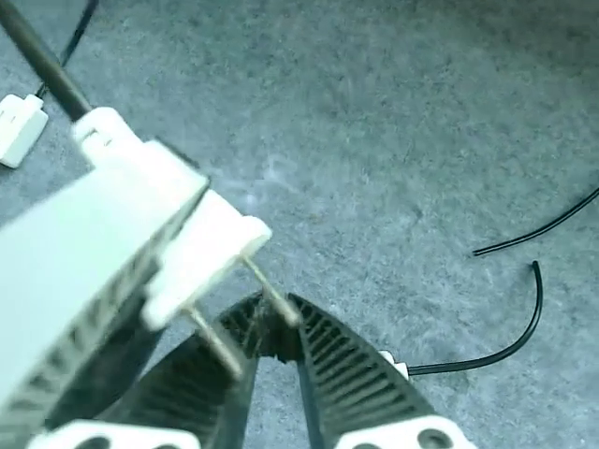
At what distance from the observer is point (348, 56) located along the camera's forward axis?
315 millimetres

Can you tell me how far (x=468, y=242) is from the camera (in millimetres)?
282

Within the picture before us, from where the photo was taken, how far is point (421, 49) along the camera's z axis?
31.1 centimetres

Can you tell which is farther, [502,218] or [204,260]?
[502,218]

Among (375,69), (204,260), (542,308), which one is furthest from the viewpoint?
(375,69)

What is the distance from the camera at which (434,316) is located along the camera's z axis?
10.83 inches

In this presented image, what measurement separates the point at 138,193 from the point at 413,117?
0.850ft

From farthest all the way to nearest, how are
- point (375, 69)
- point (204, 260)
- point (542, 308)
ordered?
1. point (375, 69)
2. point (542, 308)
3. point (204, 260)

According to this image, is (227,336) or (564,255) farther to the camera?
(564,255)

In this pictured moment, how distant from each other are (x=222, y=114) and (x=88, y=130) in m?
0.241

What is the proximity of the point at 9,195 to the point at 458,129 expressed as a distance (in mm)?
332

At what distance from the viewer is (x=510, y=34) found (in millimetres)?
307

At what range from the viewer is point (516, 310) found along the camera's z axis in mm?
272

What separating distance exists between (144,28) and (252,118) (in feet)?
0.391

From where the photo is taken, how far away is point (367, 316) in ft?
0.915

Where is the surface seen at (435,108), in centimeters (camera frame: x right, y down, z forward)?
(9.0, -8.3, 30.2)

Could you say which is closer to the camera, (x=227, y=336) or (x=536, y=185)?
(x=227, y=336)

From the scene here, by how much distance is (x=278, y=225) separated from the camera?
29.4cm

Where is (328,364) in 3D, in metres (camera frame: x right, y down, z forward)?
(0.004, 0.032, 0.097)

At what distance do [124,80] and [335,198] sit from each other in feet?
0.619

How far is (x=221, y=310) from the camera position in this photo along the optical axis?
0.287 metres

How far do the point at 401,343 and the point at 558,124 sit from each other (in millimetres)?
185

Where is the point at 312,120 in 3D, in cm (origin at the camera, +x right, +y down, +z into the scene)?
(0.2, -7.7, 30.8)
